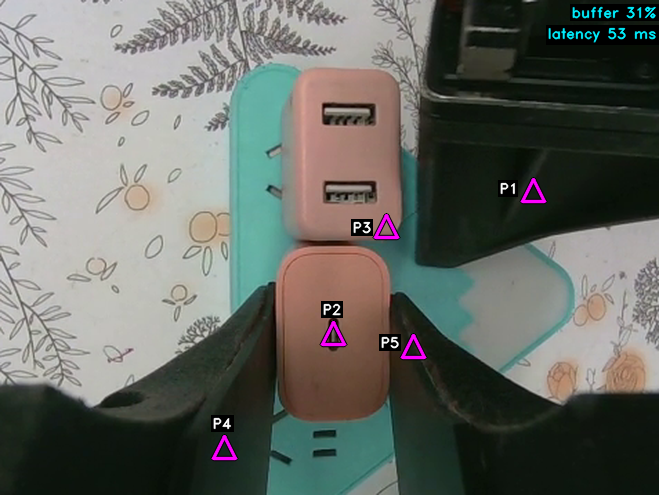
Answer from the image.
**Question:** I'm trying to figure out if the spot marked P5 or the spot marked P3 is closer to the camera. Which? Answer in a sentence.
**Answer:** Of the spot marked P3 and the spot marked P5, the one nearer the lens is the spot marked P5.

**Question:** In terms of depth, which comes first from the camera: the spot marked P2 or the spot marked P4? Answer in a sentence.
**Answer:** Depth-wise, of the spot marked P2 and the spot marked P4, the nearer is the spot marked P4.

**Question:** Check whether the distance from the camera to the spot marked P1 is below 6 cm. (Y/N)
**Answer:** N.

